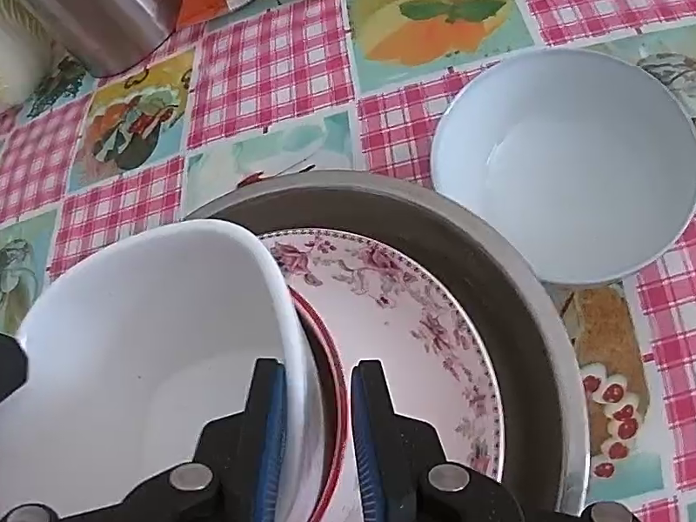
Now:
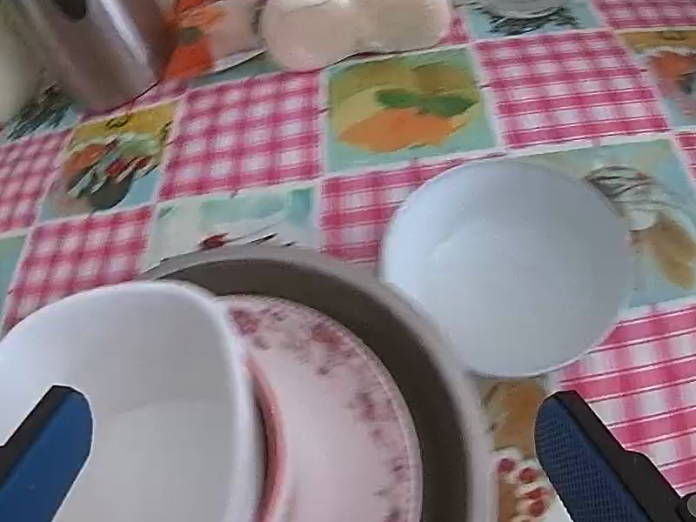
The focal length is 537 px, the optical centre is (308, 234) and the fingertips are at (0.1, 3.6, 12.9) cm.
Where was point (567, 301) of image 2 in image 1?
[639, 195]
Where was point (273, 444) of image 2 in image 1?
[334, 388]
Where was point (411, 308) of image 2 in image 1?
[470, 218]
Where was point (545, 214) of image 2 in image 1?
[600, 104]
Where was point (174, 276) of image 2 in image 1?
[209, 217]
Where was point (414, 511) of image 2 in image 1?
[499, 445]
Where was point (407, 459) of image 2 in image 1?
[487, 388]
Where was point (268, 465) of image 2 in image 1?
[332, 413]
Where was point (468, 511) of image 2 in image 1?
[562, 431]
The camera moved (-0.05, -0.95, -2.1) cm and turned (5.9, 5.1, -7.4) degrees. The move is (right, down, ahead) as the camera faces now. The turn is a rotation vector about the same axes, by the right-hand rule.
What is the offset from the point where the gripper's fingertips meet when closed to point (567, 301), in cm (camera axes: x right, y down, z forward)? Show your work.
In image 1: (639, 195)
Lens distortion: too large to triangulate
Depth ≈ 23.3 cm
Right of the camera ≈ 12.4 cm
Down from the camera ≈ 3.2 cm
Offset = (right, down, depth) - fingertips = (12.4, 3.2, 23.3) - (0.1, 3.6, 12.9) = (12.3, -0.4, 10.4) cm
Between the fingers? no
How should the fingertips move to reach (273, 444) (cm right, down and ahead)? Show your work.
In image 1: (334, 388)
Lens distortion: too large to triangulate
Depth ≈ 15.8 cm
Right of the camera ≈ -1.1 cm
Down from the camera ≈ 6.5 cm
Offset = (right, down, depth) - fingertips = (-1.1, 6.5, 15.8) - (0.1, 3.6, 12.9) = (-1.2, 2.9, 2.9) cm
Between the fingers? no
